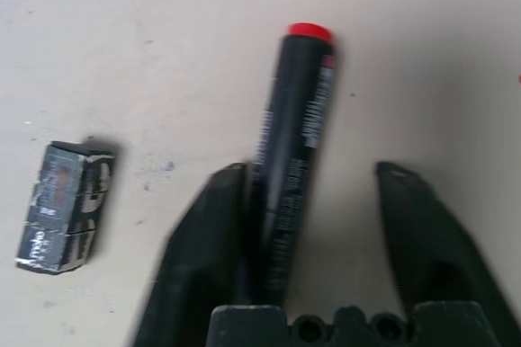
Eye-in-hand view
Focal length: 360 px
The marker width? Answer: Approximately 0.018 m
Okay, and how long is the marker? Answer: Approximately 0.086 m
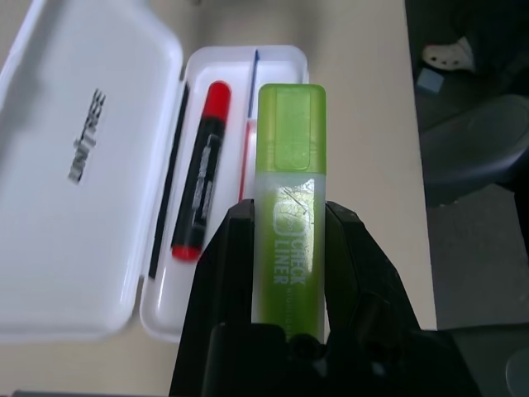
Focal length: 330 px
The lid at [291, 120] width? Answer: Approximately 0.022 m
